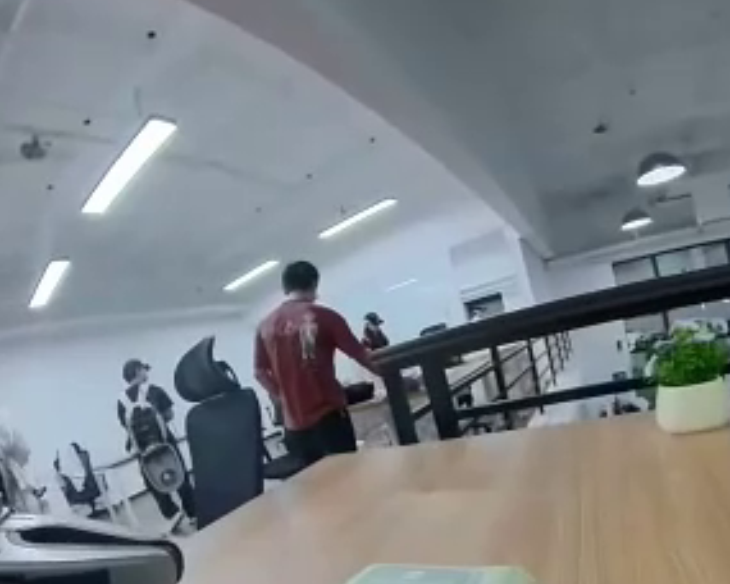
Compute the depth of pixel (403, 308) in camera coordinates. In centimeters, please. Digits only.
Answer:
596.3
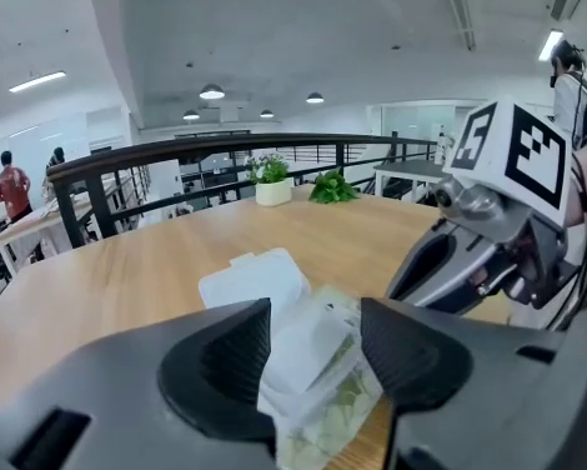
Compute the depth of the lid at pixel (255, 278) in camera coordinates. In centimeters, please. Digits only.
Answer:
17.2
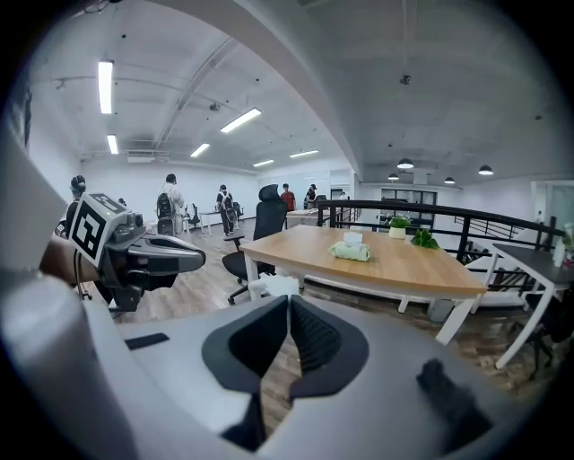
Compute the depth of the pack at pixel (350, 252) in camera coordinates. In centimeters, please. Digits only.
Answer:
57.2
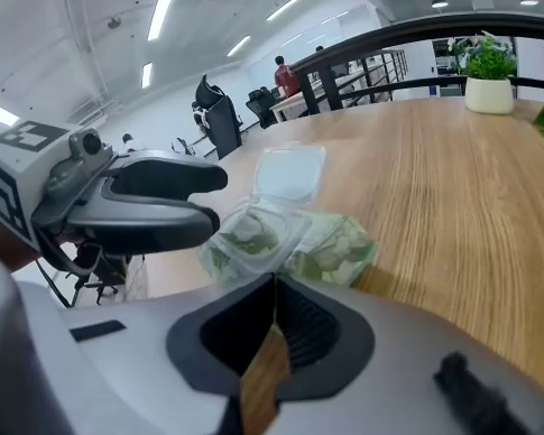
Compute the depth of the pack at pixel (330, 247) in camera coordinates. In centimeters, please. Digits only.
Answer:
12.3
